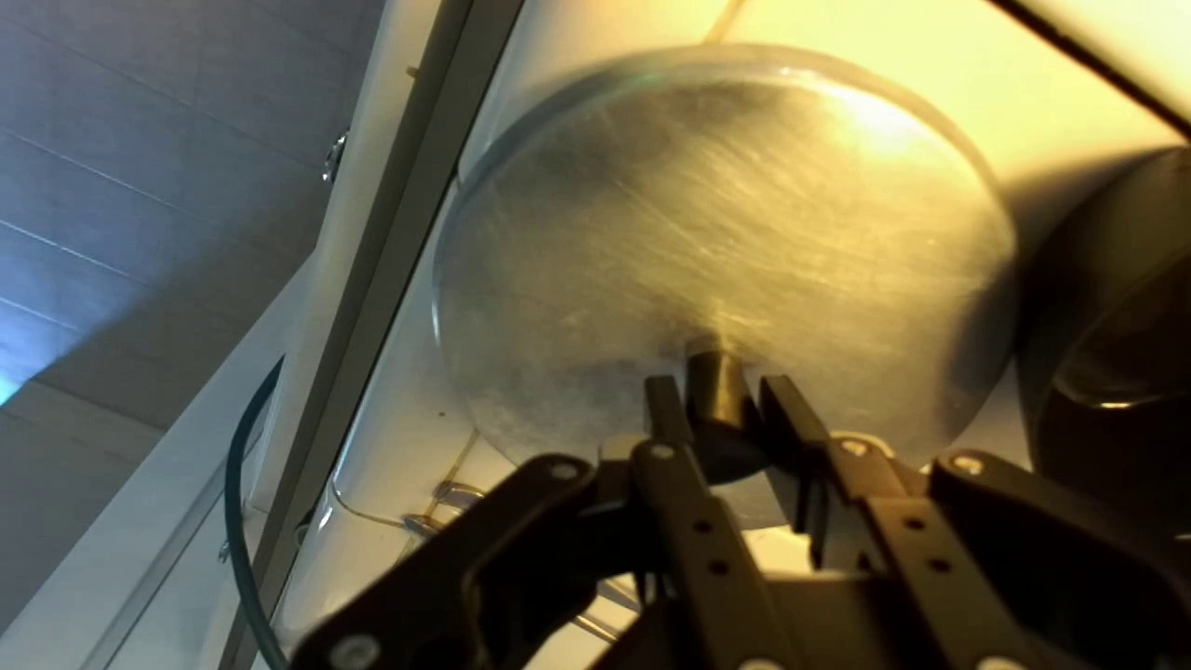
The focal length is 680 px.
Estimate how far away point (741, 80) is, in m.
0.139
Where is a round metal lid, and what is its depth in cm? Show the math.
Location: (733, 196)
Opposite edges: (438, 252), (1015, 256)
Size in the image = √((1015 - 438)² + (256 - 252)²) = 577 px
Real size ≈ 13.7 cm
Distance from the camera = focal length × real size / size in the image = 680 × 13.7 / 577 = 16.1 cm
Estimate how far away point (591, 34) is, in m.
0.159
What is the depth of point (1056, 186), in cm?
16.8
